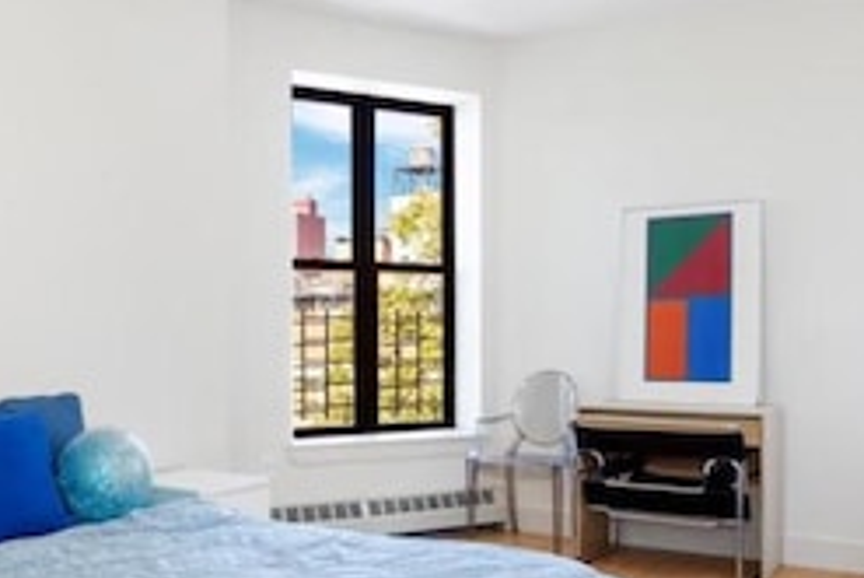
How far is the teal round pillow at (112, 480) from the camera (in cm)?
305.5
